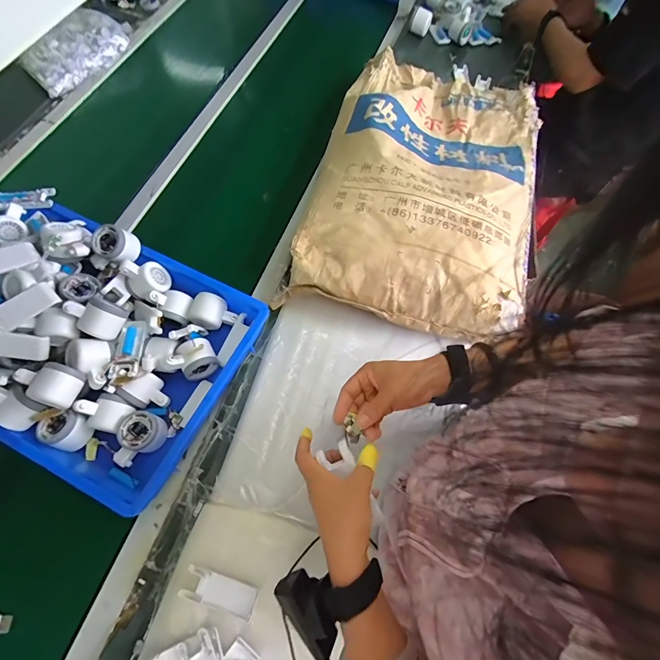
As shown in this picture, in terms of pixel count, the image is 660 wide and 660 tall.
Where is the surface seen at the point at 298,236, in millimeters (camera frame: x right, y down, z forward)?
(-58, -171, 642)

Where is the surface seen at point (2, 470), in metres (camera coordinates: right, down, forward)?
(-0.563, 0.242, 0.603)

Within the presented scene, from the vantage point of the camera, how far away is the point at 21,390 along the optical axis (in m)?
0.511

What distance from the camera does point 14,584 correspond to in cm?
53.2

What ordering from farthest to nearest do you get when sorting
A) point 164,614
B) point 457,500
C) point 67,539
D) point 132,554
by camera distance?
point 67,539
point 132,554
point 164,614
point 457,500

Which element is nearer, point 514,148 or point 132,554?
point 132,554

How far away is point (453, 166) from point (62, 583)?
1.042 metres

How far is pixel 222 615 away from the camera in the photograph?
47.2 centimetres

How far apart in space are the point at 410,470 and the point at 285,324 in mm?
331

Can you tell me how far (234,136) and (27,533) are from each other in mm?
948

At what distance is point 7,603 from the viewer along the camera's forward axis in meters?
0.515

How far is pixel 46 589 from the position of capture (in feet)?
1.780

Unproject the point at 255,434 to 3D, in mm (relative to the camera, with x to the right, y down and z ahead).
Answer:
(-124, 173, 583)

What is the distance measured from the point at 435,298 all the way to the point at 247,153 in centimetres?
67.1

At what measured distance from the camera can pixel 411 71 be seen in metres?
0.883

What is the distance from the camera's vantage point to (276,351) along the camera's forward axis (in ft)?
2.101

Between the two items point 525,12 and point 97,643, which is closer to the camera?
point 97,643

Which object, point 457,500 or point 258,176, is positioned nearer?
point 457,500

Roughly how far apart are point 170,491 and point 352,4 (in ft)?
4.626

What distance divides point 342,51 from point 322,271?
100.1cm

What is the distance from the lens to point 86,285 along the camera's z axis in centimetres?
58.2

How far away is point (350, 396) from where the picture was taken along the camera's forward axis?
0.434 metres

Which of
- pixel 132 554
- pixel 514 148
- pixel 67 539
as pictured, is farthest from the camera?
pixel 514 148
